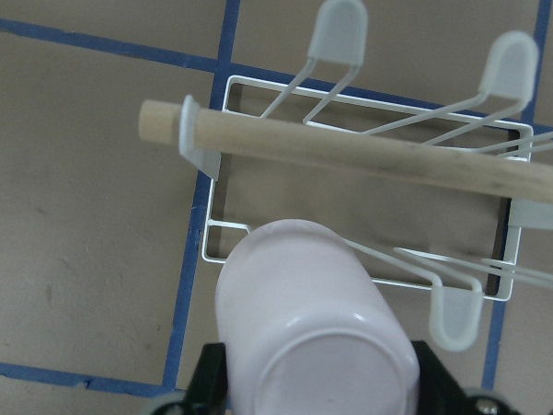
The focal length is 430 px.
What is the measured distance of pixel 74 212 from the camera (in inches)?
11.94

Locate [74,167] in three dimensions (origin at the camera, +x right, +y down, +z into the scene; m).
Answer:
(-0.143, -0.029, 0.303)

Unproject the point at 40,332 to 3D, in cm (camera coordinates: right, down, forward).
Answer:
(-16.5, 8.8, 30.2)

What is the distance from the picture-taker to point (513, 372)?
0.322m

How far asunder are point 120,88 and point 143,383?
210 millimetres

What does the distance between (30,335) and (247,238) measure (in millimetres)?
210

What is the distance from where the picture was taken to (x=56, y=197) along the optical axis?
11.92 inches

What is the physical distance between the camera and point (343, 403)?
124 millimetres

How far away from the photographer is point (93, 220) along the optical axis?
30.4cm

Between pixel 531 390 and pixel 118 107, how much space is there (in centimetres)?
37.3

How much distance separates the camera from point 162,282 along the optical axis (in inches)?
12.09

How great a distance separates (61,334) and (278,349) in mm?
243

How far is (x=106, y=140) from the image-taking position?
1.000ft

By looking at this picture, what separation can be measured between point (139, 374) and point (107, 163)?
152 millimetres

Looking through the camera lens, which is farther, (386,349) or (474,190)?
(474,190)

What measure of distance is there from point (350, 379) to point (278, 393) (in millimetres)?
21

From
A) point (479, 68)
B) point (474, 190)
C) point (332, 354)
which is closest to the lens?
point (332, 354)

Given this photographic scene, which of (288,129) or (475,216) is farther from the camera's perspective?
(475,216)

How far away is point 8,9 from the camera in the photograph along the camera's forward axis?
301 millimetres

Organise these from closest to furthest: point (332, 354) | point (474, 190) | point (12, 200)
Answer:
point (332, 354), point (474, 190), point (12, 200)

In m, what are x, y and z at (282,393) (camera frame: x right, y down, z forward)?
(0.002, 0.053, 0.121)

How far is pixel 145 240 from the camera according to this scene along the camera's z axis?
12.06 inches

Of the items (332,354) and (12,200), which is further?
(12,200)
